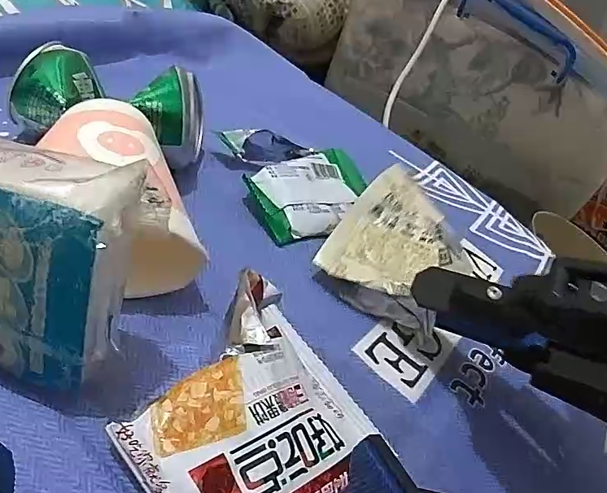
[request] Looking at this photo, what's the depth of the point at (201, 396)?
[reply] 0.137 metres
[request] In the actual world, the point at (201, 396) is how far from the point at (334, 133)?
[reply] 0.309 metres
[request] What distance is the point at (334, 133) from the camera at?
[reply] 0.408 metres
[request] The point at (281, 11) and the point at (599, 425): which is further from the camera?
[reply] the point at (281, 11)
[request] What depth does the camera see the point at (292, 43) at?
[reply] 0.685 metres
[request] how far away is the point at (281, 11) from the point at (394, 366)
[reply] 0.545 metres
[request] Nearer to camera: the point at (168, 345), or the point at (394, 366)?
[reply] the point at (168, 345)
